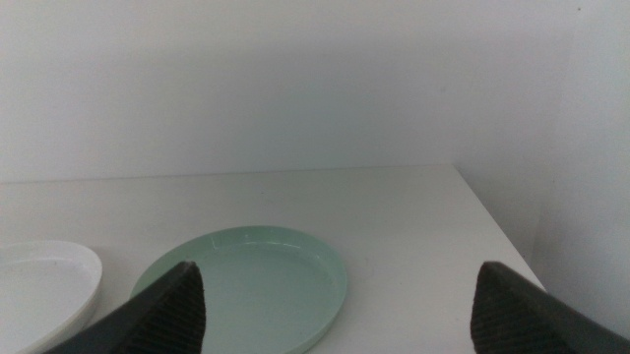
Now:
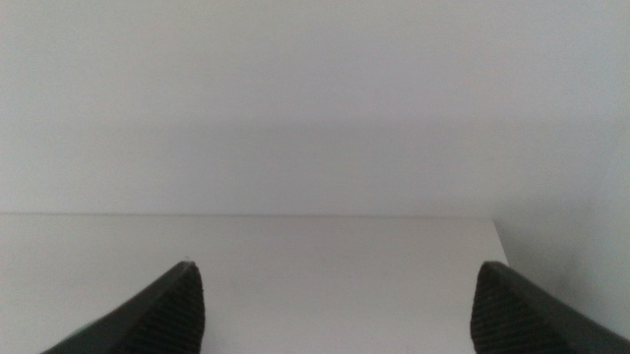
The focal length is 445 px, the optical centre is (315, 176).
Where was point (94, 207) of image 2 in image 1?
[0, 172]
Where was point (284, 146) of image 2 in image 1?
[222, 78]
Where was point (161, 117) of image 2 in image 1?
[84, 44]
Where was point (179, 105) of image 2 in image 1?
[104, 29]
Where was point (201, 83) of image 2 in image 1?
[129, 0]
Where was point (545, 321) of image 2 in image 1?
on the gripper
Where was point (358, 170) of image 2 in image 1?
[303, 108]
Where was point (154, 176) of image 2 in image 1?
[73, 125]
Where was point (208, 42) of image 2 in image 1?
out of view
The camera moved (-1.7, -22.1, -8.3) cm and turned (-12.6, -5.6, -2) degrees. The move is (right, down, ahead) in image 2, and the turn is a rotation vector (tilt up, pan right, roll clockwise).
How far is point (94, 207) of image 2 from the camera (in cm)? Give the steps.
Same point in image 1: (0, 172)
Lens distortion: small
Without the rotation = (0, 172) rotated by (12.6, 5.6, 2) degrees = (56, 66)
Parallax in y = 66 - 207 = -141 px
Pixels from centre = 66 - 176 = -110 px
Depth = (focal length * move down - pixels from centre * move ahead) / parallax = (445 * (-22.1) - (-110) * (-8.3)) / (-141) = (-9834.5 - 913) / (-141) = -10747.5 / (-141) = 76.2 cm
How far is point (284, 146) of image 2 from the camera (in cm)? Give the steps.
Same point in image 1: (222, 78)
Lens distortion: small
Without the rotation = (222, 78) rotated by (12.6, 5.6, 2) degrees = (267, -32)
Parallax in y = -32 - 146 = -178 px
Pixels from centre = -32 - 176 = -208 px
Depth = (focal length * move down - pixels from centre * move ahead) / parallax = (445 * (-22.1) - (-208) * (-8.3)) / (-178) = (-9834.5 - 1726.4) / (-178) = -11560.9 / (-178) = 64.9 cm
